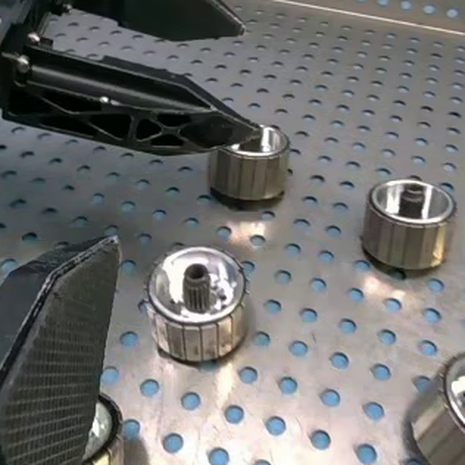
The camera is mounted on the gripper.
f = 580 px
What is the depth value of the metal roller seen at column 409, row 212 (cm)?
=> 23.2
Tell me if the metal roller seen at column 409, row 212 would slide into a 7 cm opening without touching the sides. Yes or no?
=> yes
